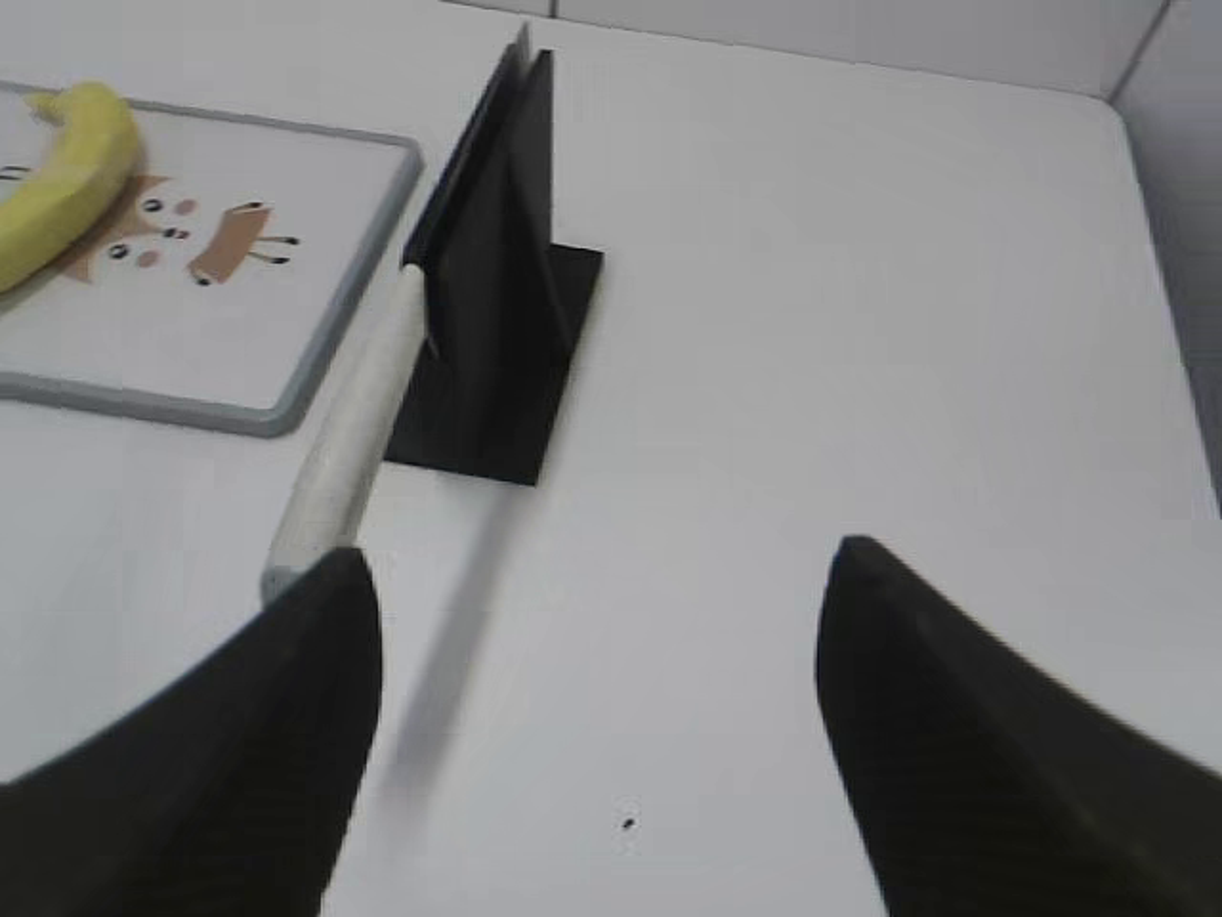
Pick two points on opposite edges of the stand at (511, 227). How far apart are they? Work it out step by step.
True span ~ 17.8 cm
Edges: (440, 470), (553, 89)
Apparent span = sqrt((553 - 440)**2 + (470 - 89)**2) = 397 px
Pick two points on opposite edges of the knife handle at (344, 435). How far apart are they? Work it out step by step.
True span ~ 1.9 cm
Edges: (323, 427), (384, 451)
Apparent span = sqrt((384 - 323)**2 + (451 - 427)**2) = 66 px
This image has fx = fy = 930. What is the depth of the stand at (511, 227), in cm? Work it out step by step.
Depth = focal length * true span / apparent span = 930 * 17.8 / 397 = 41.7 cm
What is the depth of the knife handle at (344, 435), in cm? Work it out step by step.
Depth = focal length * true span / apparent span = 930 * 1.9 / 66 = 26.8 cm
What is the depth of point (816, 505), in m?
0.414
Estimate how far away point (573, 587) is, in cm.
38.4
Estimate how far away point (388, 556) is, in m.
0.389
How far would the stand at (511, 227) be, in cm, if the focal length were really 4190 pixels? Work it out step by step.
Depth = focal length * true span / apparent span = 4190 * 17.8 / 397 = 187.9 cm
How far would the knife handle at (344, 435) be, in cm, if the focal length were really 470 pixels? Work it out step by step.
Depth = focal length * true span / apparent span = 470 * 1.9 / 66 = 13.5 cm
